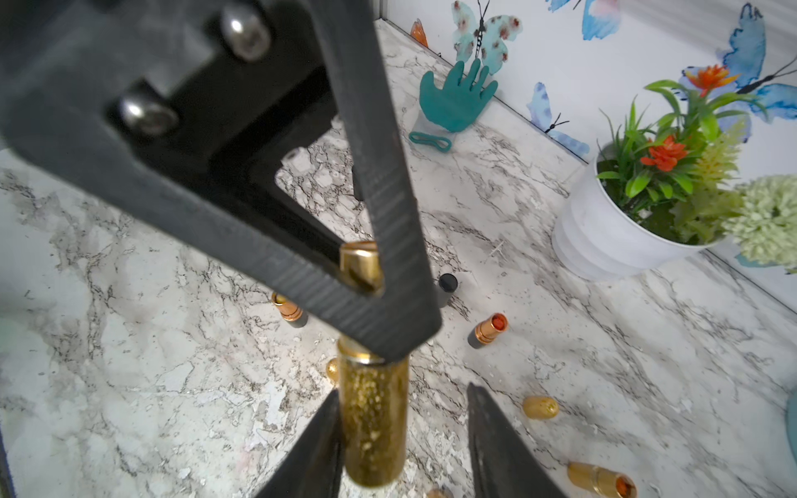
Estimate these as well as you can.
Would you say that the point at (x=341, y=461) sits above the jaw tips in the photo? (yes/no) No
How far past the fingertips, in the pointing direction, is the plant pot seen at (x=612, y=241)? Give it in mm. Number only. 185
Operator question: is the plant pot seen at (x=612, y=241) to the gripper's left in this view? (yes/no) No
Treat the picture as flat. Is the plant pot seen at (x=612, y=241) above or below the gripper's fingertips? Above
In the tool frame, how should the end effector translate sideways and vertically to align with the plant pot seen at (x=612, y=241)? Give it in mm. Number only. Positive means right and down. 205, 29
